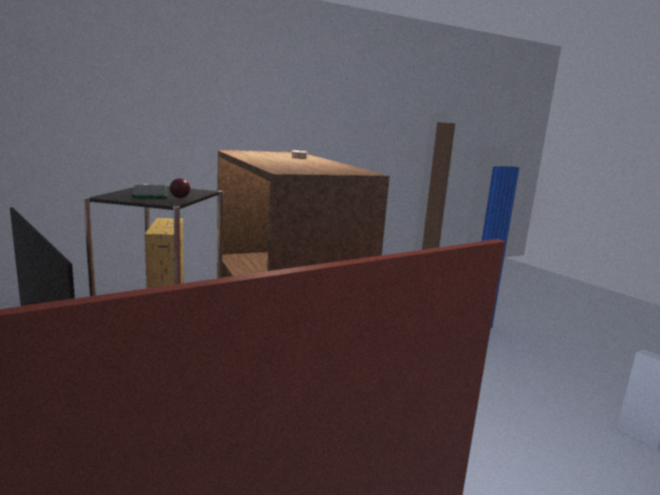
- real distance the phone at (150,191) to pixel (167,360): 50.9 centimeters.
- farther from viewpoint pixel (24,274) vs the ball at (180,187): Pixel (24,274).
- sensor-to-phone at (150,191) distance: 101.8 centimeters.
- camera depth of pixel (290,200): 91.0 centimeters.
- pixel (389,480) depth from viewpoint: 97.2 centimeters.
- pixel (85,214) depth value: 95.4 centimeters.
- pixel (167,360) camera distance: 62.2 centimeters.
